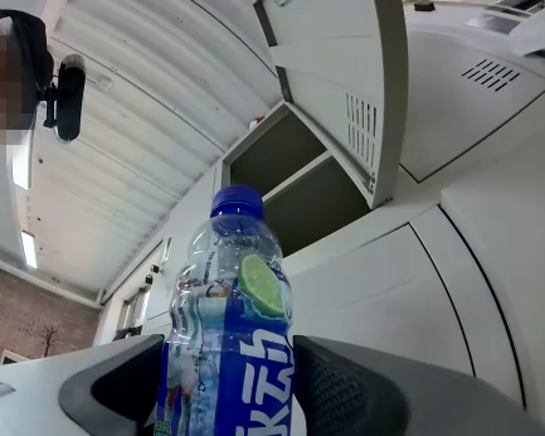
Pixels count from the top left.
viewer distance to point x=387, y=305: 0.13 m
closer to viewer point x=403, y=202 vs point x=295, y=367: Point x=295, y=367
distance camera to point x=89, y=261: 1.96 m
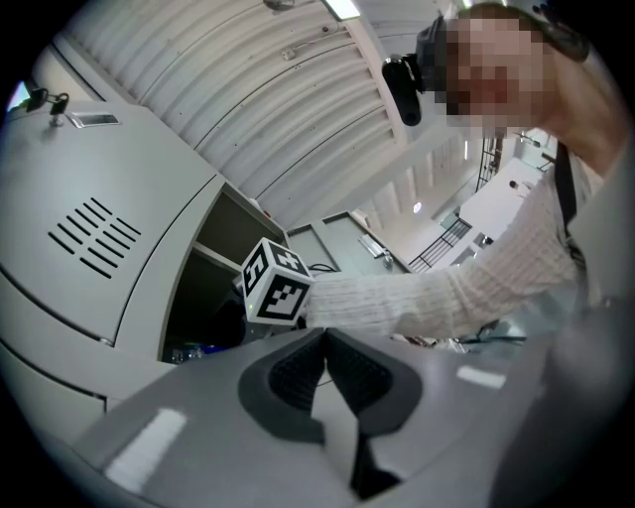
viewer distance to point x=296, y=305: 0.17 m
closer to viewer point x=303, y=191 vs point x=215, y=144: Point x=215, y=144
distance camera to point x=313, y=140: 1.22 m
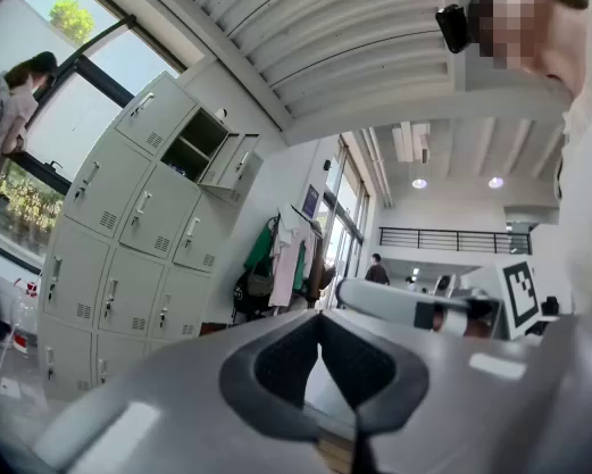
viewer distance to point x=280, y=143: 1.98 m
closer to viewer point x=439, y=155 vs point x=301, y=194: Point x=301, y=194
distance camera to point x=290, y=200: 2.16 m
